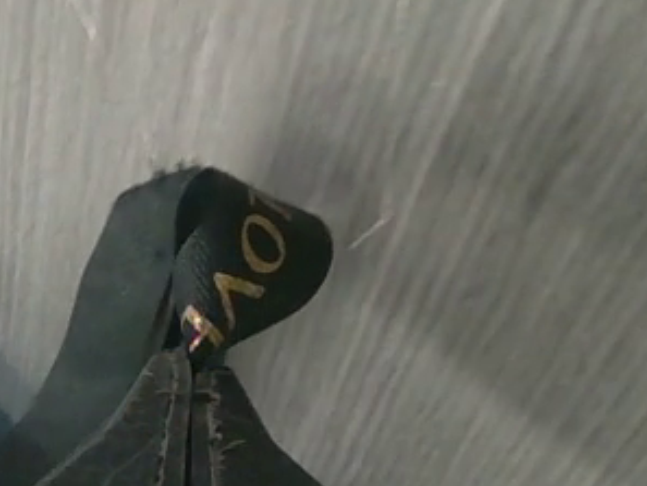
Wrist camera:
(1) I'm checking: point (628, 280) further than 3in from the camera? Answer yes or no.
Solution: yes
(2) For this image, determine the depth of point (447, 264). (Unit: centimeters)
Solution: It's roughly 17.5cm from the lens.
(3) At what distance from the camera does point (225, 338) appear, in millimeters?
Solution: Roughly 147mm.
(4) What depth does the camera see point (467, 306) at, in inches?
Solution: Close to 6.9in.
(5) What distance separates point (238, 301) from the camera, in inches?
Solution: I'd say 6.0in.
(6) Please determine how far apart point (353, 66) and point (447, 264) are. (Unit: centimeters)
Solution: It comes to 4.0cm.
